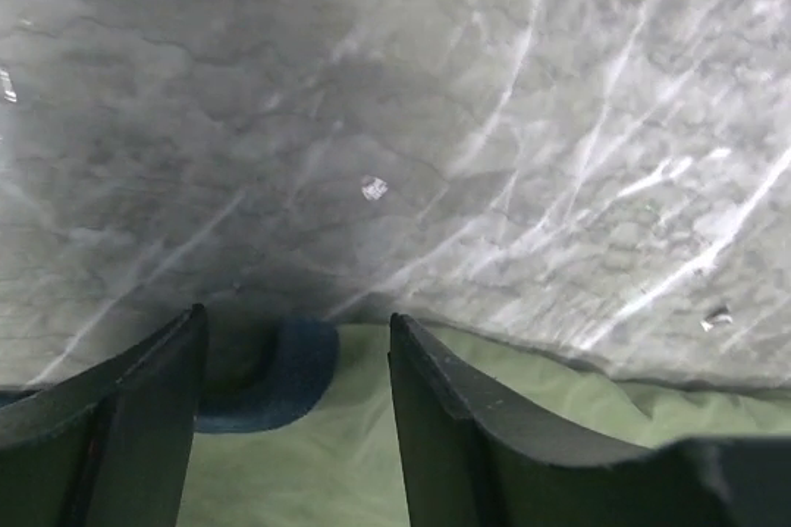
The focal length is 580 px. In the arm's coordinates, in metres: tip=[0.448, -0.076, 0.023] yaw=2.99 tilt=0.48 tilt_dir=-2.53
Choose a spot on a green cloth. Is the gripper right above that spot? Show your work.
Green cloth: at (303, 499)
Where the gripper would land: (284, 300)
Error right in the picture ~ -0.001 m
Error up in the picture ~ -0.068 m
Picture right, in the arm's axes = (cos(yaw), sin(yaw)) = (cos(2.99), sin(2.99)) = (-0.989, 0.151)
Picture up, in the arm's axes = (-sin(yaw), cos(yaw)) = (-0.151, -0.989)
Move = error right * picture right + error up * picture up = -0.001 * (-0.989, 0.151) + (-0.068) * (-0.151, -0.989) = (0.011, 0.067) m
Target = tip + move = (0.448, -0.076) + (0.011, 0.067) = (0.459, -0.009) m
Distance to move = sqrt(0.011**2 + 0.067**2) = 0.068 m
Lined up (within 0.02 m)? 0.068 >= 0.02, so no
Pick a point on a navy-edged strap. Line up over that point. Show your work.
Navy-edged strap: at (297, 375)
Where the gripper would land: (284, 300)
Error right in the picture ~ 0.000 m
Error up in the picture ~ -0.019 m
Picture right, in the arm's axes = (cos(yaw), sin(yaw)) = (cos(2.99), sin(2.99)) = (-0.989, 0.151)
Picture up, in the arm's axes = (-sin(yaw), cos(yaw)) = (-0.151, -0.989)
Move = error right * picture right + error up * picture up = 0.000 * (-0.989, 0.151) + (-0.019) * (-0.151, -0.989) = (0.003, 0.019) m
Target = tip + move = (0.448, -0.076) + (0.003, 0.019) = (0.451, -0.057) m
Distance to move = sqrt(0.003**2 + 0.019**2) = 0.019 m
Already lined up (within 0.02 m)? 0.019 < 0.02, so yes
